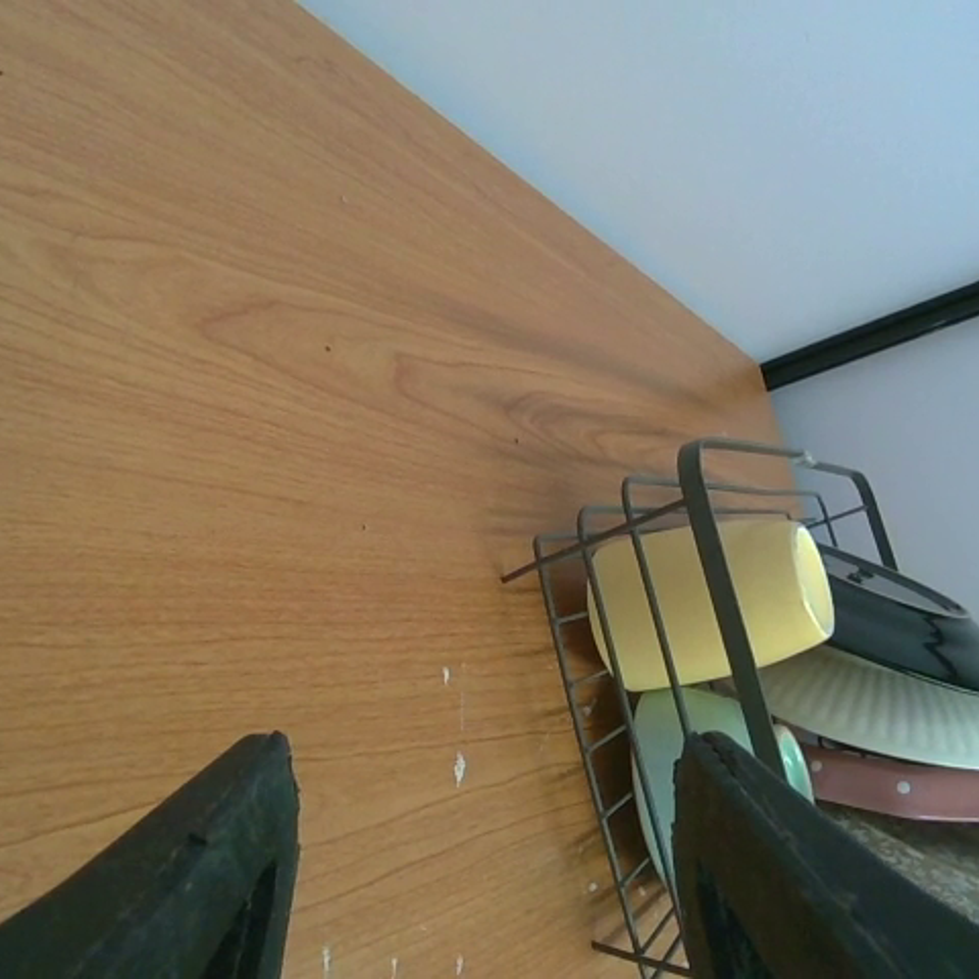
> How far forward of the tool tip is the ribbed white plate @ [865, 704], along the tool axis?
0.283 m
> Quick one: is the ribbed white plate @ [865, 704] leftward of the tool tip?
No
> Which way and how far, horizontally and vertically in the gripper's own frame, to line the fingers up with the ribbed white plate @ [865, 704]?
0.216 m right and 0.222 m down
